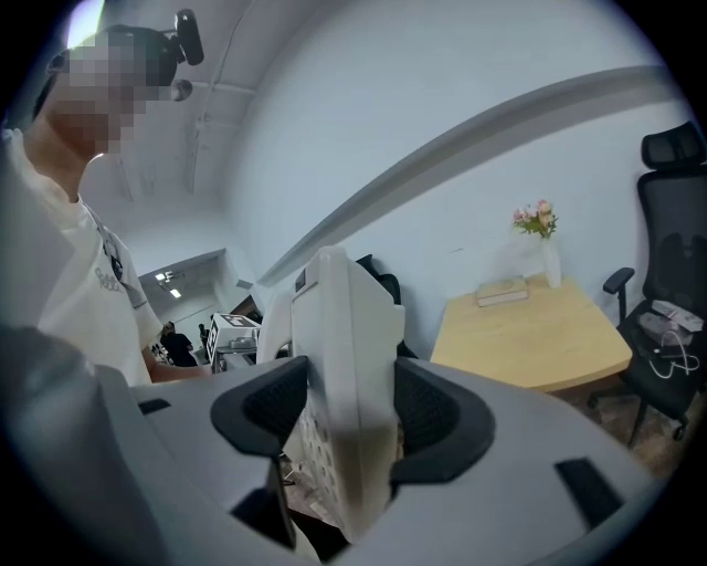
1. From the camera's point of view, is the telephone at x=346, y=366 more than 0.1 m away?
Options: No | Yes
No
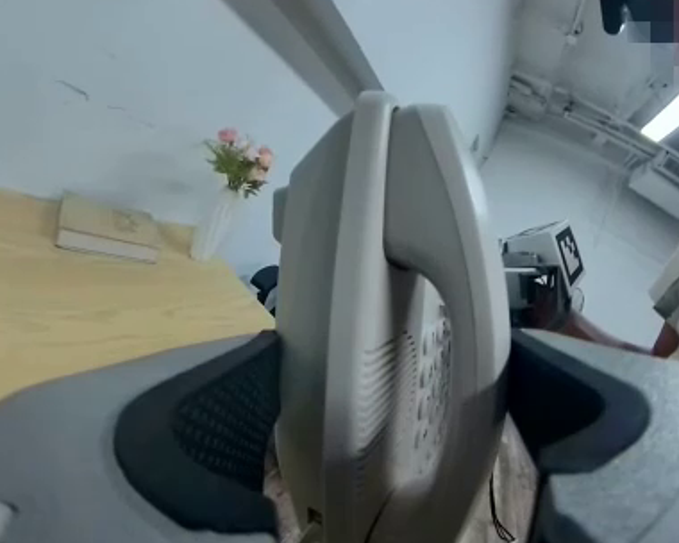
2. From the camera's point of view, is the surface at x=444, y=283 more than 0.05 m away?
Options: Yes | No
Yes
